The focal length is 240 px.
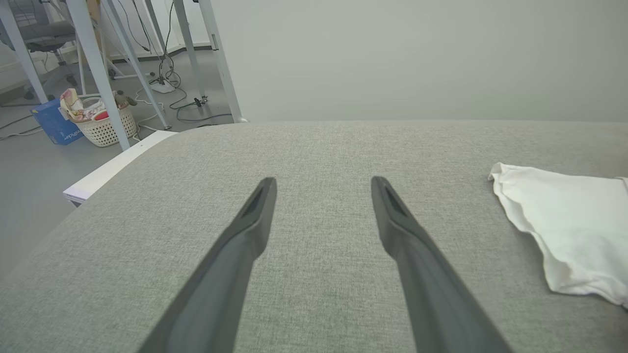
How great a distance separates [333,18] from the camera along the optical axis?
1.571ft

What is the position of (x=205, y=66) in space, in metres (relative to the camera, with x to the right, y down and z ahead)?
(-0.966, -0.911, 2.124)

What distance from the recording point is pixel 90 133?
108.4cm

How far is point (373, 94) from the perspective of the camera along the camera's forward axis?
22.09 inches

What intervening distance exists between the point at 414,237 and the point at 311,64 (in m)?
0.540

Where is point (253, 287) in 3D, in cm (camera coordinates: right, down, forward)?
(-4.2, 8.2, 16.5)

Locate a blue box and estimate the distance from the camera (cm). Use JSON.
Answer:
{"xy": [52, 123], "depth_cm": 110.4}

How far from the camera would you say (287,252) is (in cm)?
18.3

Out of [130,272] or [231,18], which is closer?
[130,272]

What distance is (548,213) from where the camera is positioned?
7.34 inches

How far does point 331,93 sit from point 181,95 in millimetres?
1431

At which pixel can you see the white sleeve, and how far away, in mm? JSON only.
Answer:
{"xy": [569, 231], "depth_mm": 172}

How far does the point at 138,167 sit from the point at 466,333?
1.250 ft

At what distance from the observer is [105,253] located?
20.2 centimetres

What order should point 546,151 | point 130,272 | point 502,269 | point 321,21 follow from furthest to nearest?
1. point 321,21
2. point 546,151
3. point 130,272
4. point 502,269

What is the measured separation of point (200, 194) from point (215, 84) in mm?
1753

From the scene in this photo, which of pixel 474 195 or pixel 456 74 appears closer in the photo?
pixel 474 195

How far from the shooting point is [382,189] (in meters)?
0.095

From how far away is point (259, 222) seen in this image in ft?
0.260

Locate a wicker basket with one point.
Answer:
(106, 127)
